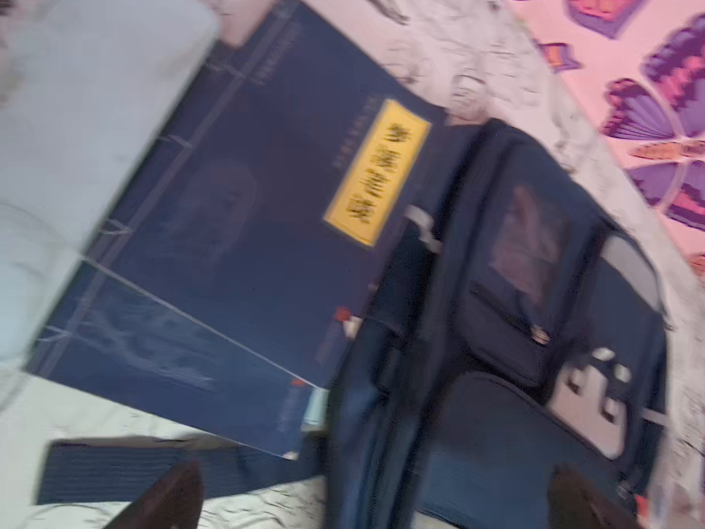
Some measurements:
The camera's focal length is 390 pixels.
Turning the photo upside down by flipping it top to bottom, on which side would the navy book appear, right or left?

Left

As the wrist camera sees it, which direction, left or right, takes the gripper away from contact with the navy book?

Right

